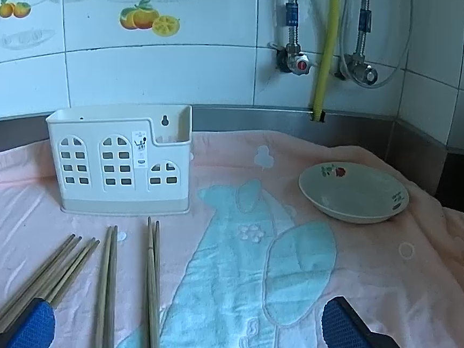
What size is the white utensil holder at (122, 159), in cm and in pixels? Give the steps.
Real size: about 18.9 cm
Edge pixels: (53, 160), (190, 160)
Size in pixels = 190 - 53 = 137 px
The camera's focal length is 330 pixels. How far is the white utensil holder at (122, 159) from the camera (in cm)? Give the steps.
Depth = focal length * real size / size in pixels = 330 * 18.9 / 137 = 45.5 cm
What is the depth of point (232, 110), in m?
0.548
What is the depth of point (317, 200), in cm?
48.1
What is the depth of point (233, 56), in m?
0.523
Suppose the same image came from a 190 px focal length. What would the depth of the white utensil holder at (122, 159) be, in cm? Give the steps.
Depth = focal length * real size / size in pixels = 190 * 18.9 / 137 = 26.2 cm
